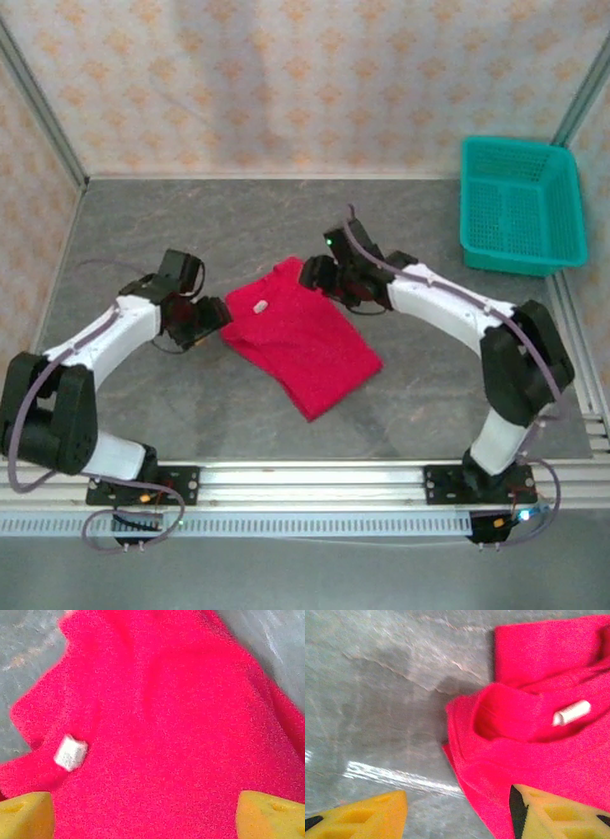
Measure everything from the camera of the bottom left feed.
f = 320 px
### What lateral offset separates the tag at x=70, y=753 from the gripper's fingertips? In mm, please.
53 left

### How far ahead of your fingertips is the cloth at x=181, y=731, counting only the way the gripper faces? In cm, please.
8.4

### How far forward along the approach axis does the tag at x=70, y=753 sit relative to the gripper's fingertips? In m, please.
0.115

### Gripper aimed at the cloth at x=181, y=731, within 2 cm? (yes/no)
no

